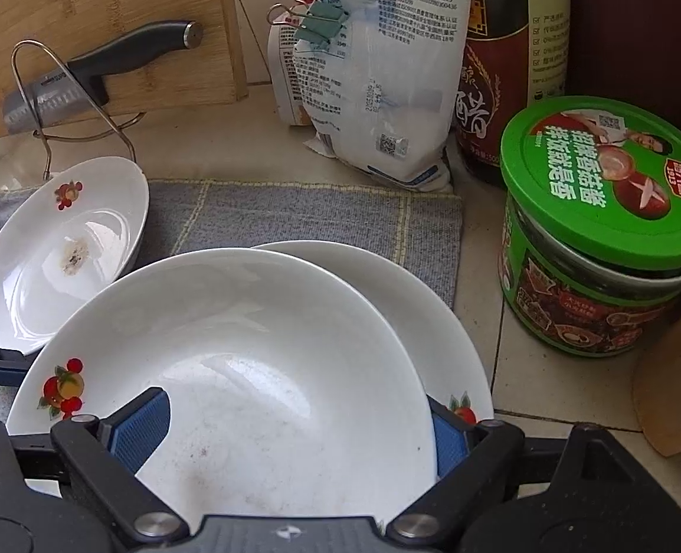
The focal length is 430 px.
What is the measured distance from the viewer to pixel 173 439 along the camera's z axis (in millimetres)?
153

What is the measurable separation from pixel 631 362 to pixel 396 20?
19.8 centimetres

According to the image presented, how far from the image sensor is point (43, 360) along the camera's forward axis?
0.152 meters

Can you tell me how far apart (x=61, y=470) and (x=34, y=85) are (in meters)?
0.380

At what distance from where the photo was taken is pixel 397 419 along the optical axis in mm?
120

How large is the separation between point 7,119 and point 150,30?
0.257 meters

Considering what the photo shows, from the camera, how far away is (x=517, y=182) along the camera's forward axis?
151 millimetres

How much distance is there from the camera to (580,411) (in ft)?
0.568

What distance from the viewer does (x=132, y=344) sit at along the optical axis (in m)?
0.170

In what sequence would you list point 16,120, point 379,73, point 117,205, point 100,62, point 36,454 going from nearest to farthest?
1. point 36,454
2. point 379,73
3. point 100,62
4. point 117,205
5. point 16,120

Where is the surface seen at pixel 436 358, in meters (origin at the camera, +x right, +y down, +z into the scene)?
(0.040, 0.033, 0.175)

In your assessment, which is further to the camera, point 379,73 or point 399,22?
point 379,73

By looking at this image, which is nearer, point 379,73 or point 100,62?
point 379,73

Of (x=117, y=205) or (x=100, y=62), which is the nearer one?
(x=100, y=62)

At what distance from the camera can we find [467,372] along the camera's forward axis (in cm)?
16.4

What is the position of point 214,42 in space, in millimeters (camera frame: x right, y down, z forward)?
(-77, -152, 246)

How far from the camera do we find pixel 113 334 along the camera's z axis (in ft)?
0.549

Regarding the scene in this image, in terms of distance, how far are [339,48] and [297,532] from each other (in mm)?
233

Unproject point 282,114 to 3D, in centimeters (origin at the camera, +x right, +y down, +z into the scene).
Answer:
(-4.1, -12.2, 31.2)

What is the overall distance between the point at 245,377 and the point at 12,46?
1.328 feet

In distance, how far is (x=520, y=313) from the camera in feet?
0.644

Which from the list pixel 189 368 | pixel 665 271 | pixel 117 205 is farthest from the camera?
pixel 117 205

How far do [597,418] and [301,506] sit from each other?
0.138 meters
